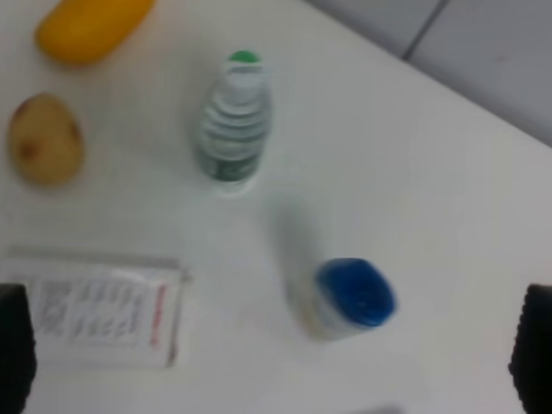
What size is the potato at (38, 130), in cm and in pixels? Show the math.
True size ≈ 7.4 cm
Edge pixels: (24, 102), (65, 182)
Apparent size = √((65 − 24)² + (182 − 102)²) = 90 px
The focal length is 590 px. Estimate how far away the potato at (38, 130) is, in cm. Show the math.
Depth = focal length × true size / apparent size = 590 × 7.4 / 90 = 48.5 cm
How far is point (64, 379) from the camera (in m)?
0.49
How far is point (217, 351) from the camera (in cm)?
50.6
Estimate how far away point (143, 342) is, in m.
0.50
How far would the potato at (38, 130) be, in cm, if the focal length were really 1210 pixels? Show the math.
Depth = focal length × true size / apparent size = 1210 × 7.4 / 90 = 99.5 cm
